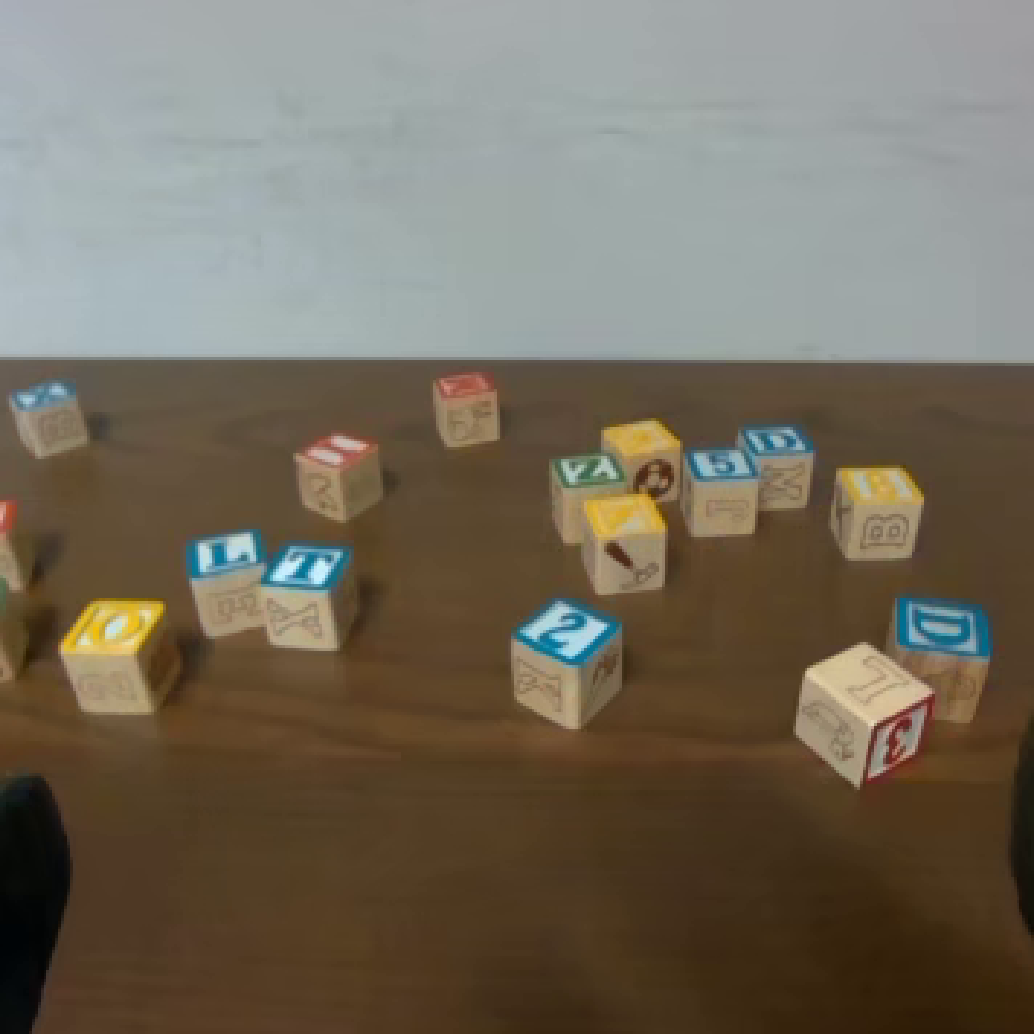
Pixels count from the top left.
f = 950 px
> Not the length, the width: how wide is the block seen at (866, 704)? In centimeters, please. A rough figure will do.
Roughly 5 centimeters
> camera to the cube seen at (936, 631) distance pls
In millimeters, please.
Roughly 324 millimeters
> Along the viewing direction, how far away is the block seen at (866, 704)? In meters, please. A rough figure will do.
Roughly 0.30 meters
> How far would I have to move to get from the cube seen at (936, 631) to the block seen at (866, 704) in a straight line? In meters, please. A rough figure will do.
Roughly 0.05 meters
